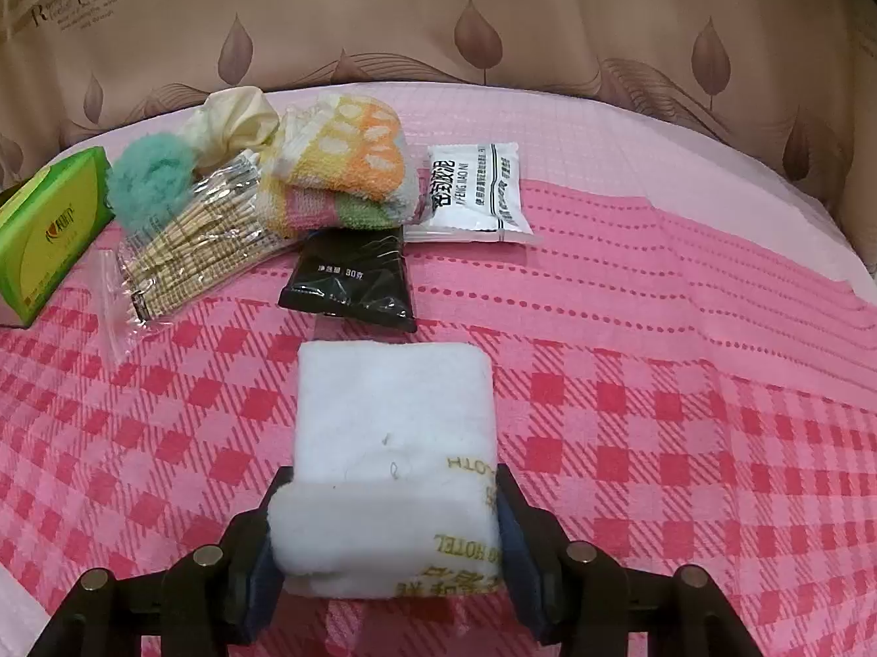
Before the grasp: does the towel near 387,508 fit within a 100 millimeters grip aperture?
Yes
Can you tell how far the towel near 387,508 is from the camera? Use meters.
Looks like 0.088 meters.
